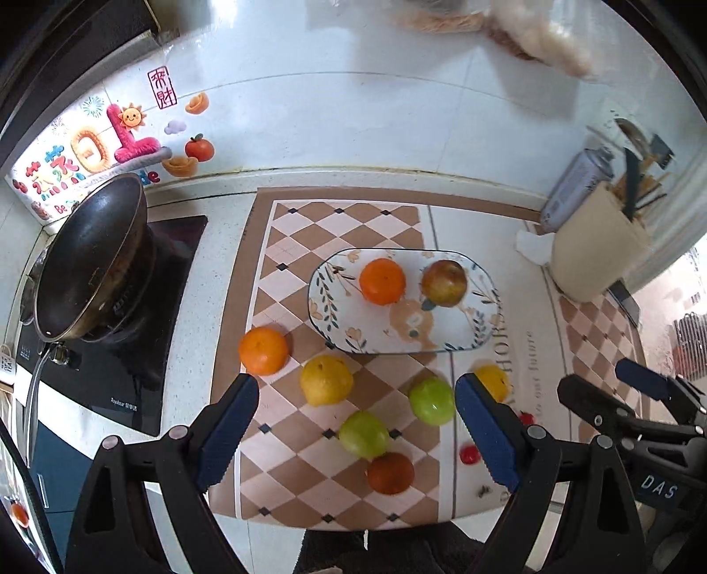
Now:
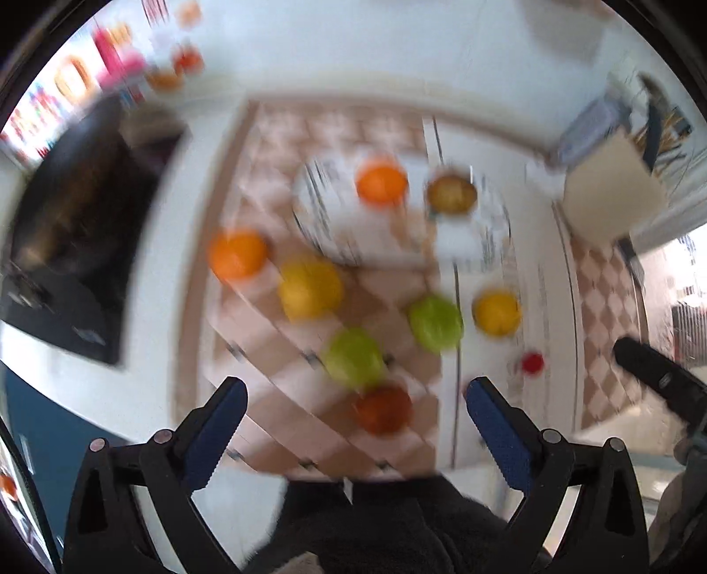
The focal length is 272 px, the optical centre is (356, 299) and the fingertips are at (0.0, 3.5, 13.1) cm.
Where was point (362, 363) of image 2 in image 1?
[370, 438]
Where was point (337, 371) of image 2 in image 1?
[350, 444]
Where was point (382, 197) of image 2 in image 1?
[383, 294]
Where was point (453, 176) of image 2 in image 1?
[444, 268]
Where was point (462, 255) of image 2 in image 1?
[456, 338]
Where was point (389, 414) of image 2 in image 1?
[394, 474]
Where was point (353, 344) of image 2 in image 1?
[361, 421]
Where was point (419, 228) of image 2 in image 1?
[417, 317]
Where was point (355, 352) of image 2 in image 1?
[364, 428]
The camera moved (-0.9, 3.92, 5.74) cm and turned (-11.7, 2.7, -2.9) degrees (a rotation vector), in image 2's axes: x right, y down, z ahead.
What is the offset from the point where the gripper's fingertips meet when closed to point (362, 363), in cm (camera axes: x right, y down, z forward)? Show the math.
Same point in image 1: (370, 438)
Lens distortion: too large to triangulate
Depth by eye ~ 23.8 cm
Right of the camera = (x - centre x) * depth / focal length = (362 - 356) * 23.8 / 272 = 0.5 cm
Down from the camera = (y - centre y) * depth / focal length = (363 - 299) * 23.8 / 272 = 5.6 cm
From the fingertips = (right, down, depth) - fingertips = (0.5, 5.6, 23.8) - (0.0, 3.5, 13.1) = (0.5, 2.1, 10.7) cm
Would closing now pinch that exact spot? no
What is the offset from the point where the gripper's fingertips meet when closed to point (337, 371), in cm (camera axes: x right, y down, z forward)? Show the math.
Same point in image 1: (350, 444)
Lens distortion: too large to triangulate
Depth by eye ~ 23.7 cm
Right of the camera = (x - centre x) * depth / focal length = (337 - 356) * 23.7 / 272 = -1.7 cm
Down from the camera = (y - centre y) * depth / focal length = (371 - 299) * 23.7 / 272 = 6.3 cm
From the fingertips = (right, down, depth) - fingertips = (-1.7, 6.3, 23.7) - (0.0, 3.5, 13.1) = (-1.7, 2.8, 10.6) cm
Would closing now pinch that exact spot? no
